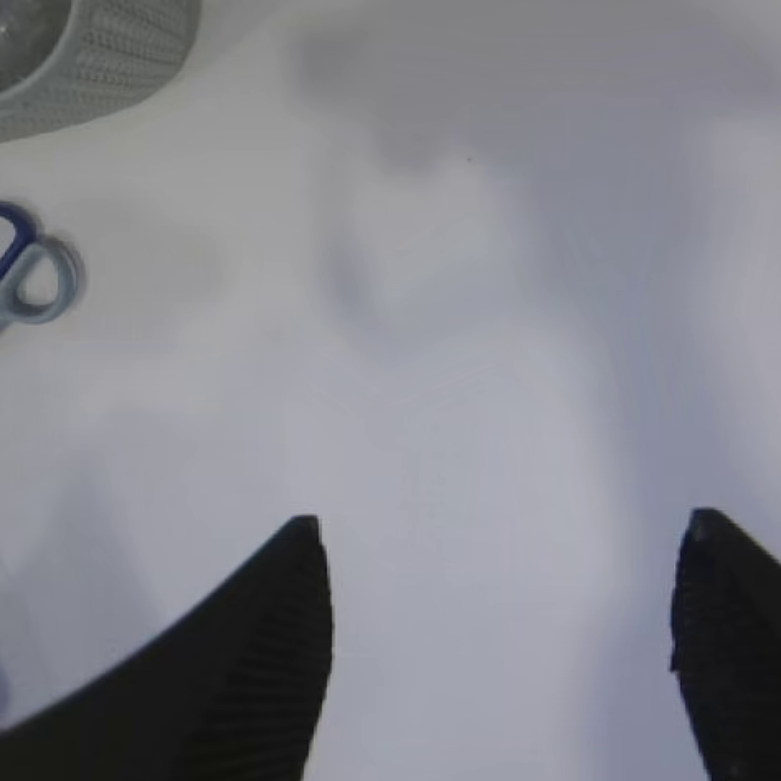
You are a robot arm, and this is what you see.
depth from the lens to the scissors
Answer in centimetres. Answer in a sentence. As far as I can tell, the scissors are 32.9 cm from the camera.
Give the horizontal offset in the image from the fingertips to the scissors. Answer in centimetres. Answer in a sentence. In the left-right direction, the scissors are displaced from the claw by 19.6 cm left.
